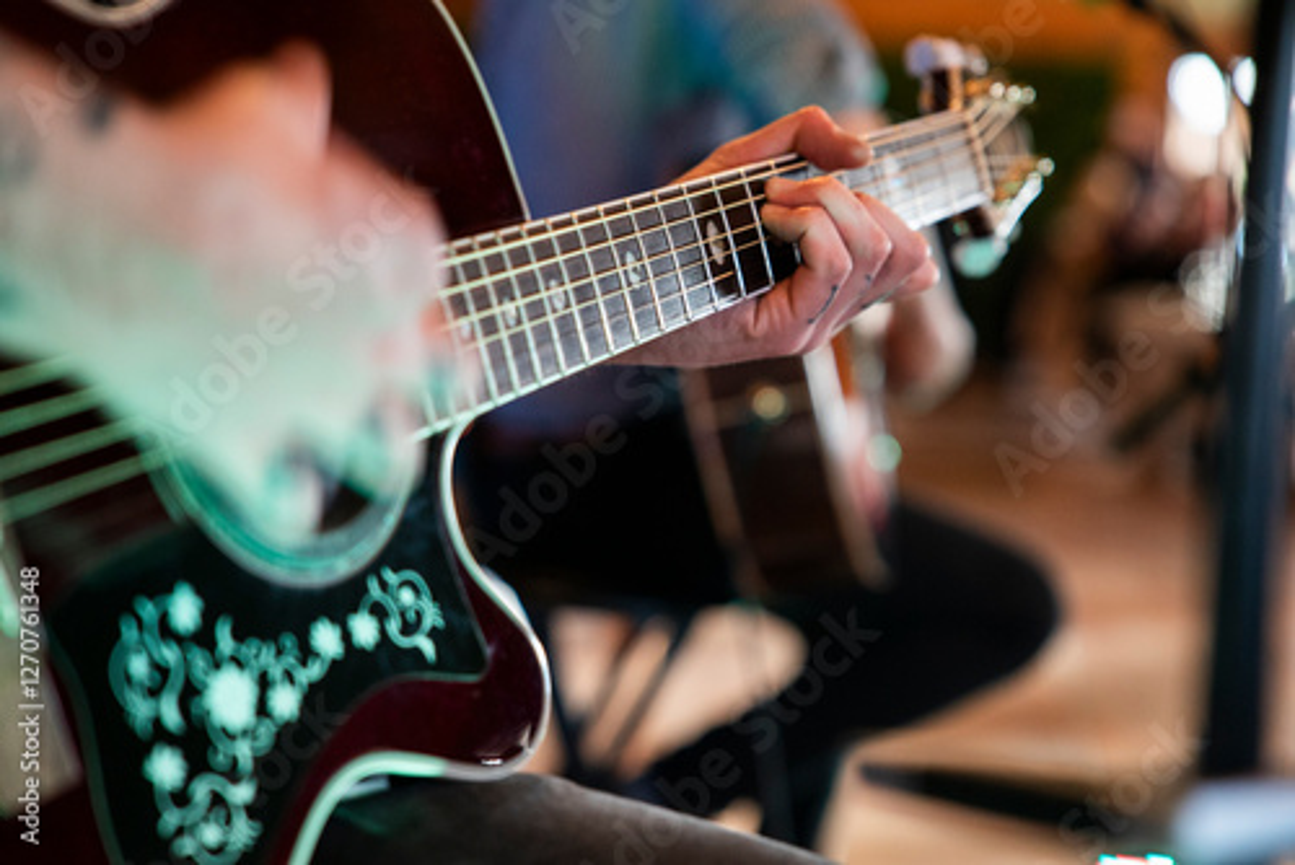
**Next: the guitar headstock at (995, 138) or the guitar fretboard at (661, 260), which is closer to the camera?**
The guitar fretboard

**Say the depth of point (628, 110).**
1.231 m

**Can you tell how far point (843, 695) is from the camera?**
1.449 m

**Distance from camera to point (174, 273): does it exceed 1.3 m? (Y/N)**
N

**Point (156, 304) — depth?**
0.675 m

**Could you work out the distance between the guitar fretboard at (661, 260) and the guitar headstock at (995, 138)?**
0.308 m

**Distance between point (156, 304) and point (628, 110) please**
0.604 m

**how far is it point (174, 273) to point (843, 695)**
0.876 m

